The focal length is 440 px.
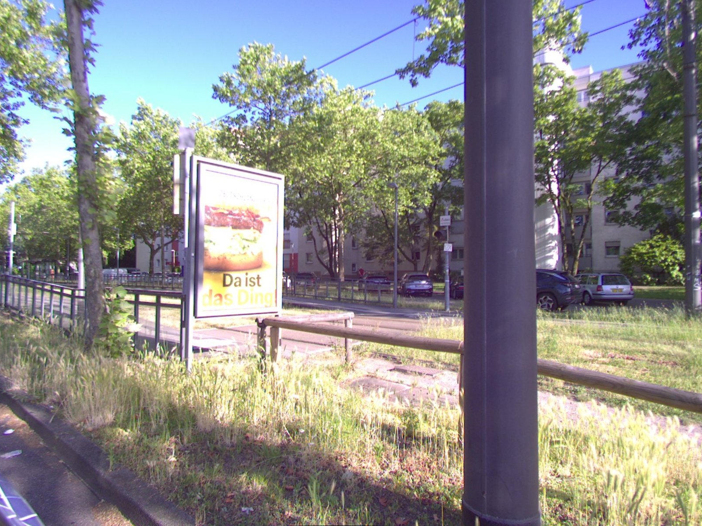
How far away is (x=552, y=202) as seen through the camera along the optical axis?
1273 inches

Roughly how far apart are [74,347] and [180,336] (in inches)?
86.2

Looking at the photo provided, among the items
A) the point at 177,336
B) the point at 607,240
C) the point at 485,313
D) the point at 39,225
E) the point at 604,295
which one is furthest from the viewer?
the point at 39,225

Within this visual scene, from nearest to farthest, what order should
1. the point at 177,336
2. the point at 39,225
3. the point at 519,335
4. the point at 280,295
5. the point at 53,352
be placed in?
the point at 280,295 < the point at 53,352 < the point at 177,336 < the point at 519,335 < the point at 39,225

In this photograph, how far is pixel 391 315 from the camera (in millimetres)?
14143

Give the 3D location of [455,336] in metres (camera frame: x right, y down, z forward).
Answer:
(2.06, 1.43, 8.76)

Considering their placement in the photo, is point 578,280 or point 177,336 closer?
point 177,336

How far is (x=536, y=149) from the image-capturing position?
1969 millimetres

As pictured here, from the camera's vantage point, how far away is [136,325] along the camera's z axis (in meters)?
5.35

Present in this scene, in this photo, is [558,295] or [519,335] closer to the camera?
[519,335]

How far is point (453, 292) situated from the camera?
2495 centimetres

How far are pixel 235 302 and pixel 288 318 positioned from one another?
96 centimetres

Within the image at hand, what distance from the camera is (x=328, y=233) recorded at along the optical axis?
4663 cm

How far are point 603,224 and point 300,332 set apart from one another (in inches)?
1470

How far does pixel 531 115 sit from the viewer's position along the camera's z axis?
1.89 m

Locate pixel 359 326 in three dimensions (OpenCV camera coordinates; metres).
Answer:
(0.23, 1.63, 11.55)

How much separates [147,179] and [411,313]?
846 inches

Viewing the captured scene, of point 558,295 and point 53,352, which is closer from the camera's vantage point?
point 53,352

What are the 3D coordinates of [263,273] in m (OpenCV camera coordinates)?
(-1.21, 0.15, 6.00)

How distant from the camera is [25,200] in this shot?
181ft

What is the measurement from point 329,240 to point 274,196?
45.0 meters

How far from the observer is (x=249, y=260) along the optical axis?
5.82m

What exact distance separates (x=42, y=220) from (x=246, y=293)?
171 feet
